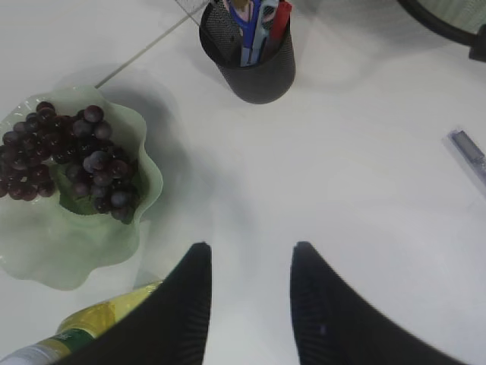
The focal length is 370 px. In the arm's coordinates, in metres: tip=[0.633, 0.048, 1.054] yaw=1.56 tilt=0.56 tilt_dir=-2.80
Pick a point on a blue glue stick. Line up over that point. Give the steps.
Blue glue stick: at (470, 154)
Spot straight below the gripper: (302, 240)
Offset right in the picture ≈ 0.166 m
Offset up in the picture ≈ 0.088 m
Picture right, in the arm's axes = (cos(yaw), sin(yaw)) = (cos(1.56), sin(1.56)) = (0.011, 1.000)
Picture up, in the arm's axes = (-sin(yaw), cos(yaw)) = (-1.000, 0.011)
Move = offset right × picture right + offset up × picture up = 0.166 × (0.011, 1.000) + 0.088 × (-1.000, 0.011) = (-0.086, 0.167) m
Target = tip + move = (0.633, 0.048) + (-0.086, 0.167) = (0.547, 0.215) m
Length of the move = √((-0.086)² + 0.167²) = 0.188 m
Lined up already (within 0.02 m)? 0.188 ≥ 0.02, so no
